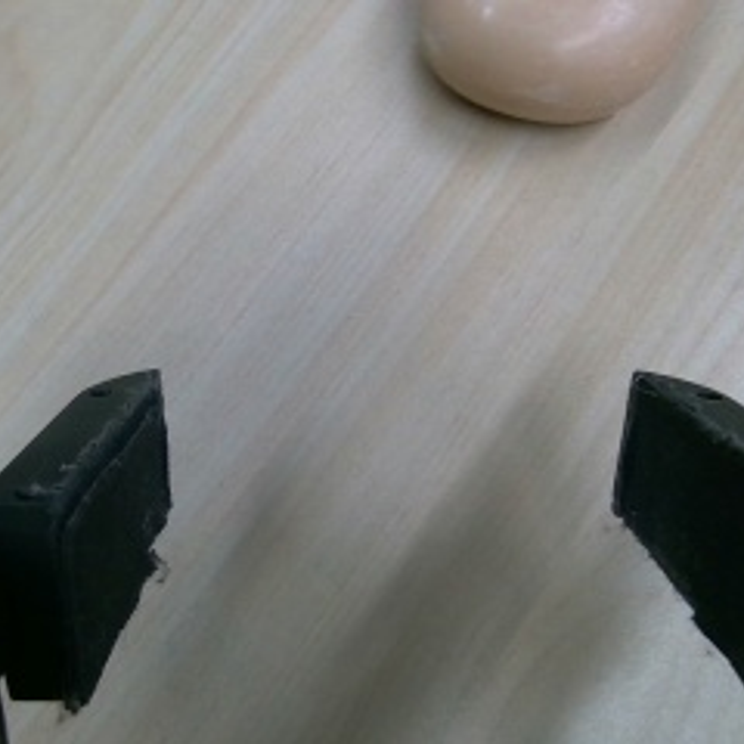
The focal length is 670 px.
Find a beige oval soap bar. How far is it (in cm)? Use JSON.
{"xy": [550, 60], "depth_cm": 12.5}
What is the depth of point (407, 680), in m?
0.118
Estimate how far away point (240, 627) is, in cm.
12.2
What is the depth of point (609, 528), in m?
0.122
